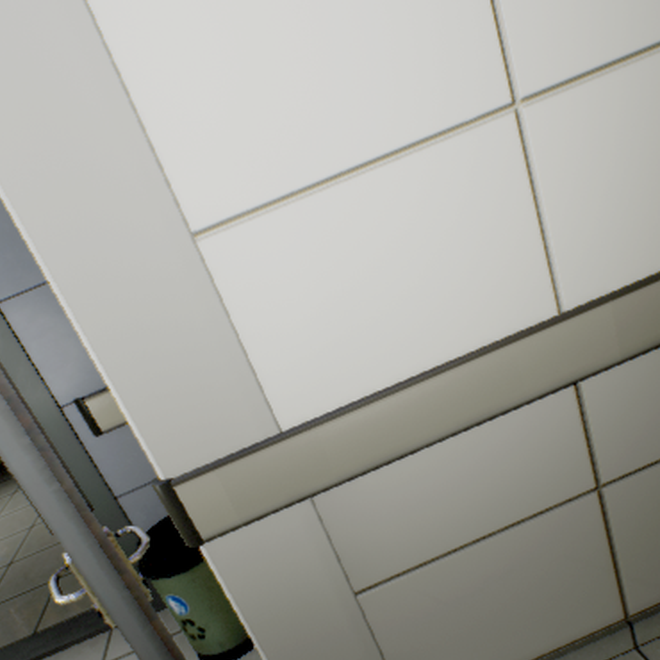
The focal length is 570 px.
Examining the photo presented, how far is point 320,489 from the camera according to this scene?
1.33 m

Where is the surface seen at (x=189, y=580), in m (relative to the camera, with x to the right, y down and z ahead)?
(-0.54, 0.97, 2.09)

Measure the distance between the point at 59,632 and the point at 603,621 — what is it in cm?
261

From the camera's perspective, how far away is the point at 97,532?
3.75 feet

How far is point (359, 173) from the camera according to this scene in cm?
125

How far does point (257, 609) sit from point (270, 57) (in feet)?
4.10

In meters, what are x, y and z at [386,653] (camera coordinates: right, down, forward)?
(0.16, 0.93, 1.52)

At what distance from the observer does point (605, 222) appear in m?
1.38

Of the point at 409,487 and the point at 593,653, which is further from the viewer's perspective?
the point at 593,653

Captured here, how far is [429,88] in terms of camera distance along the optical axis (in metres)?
1.25

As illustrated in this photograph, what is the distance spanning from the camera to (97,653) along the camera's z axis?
255 cm

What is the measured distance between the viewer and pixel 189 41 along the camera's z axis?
115 cm

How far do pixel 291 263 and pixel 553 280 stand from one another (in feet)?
2.05

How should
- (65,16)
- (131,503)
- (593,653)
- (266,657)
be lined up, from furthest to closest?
(131,503)
(593,653)
(266,657)
(65,16)

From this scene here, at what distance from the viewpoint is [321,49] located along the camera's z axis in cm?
120

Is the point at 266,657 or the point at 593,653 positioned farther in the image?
the point at 593,653

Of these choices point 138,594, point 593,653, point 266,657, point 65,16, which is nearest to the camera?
point 65,16

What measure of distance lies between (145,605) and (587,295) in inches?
49.6

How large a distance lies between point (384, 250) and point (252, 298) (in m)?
0.31

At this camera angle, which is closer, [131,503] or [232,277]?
[232,277]

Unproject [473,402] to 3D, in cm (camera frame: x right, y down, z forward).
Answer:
(34, 18, 135)

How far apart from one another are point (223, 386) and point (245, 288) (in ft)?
0.72

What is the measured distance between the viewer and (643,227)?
1395mm
